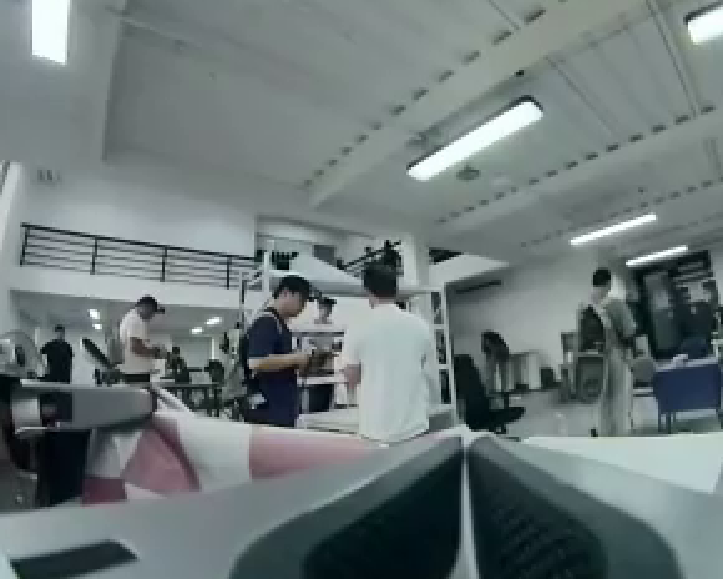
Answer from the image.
1. Distance of the surface at [666, 18] from camera < 0.7 m? Yes or no?
No
2. Estimate the camera's range to the surface at [272, 96]. A rough figure will do. Tell me briefly.
Around 2.6 m.
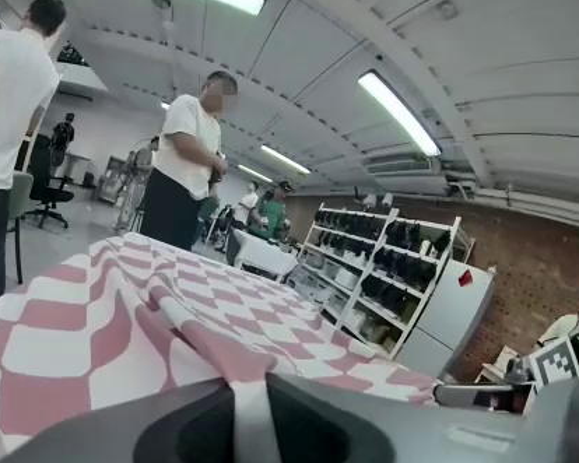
3. Distance of the surface at [409, 186] from camera < 2 m? Yes or no?
No
4. Estimate the camera's range to the surface at [308, 127]. A rough figure will do. Tell me briefly.
Around 3.7 m.
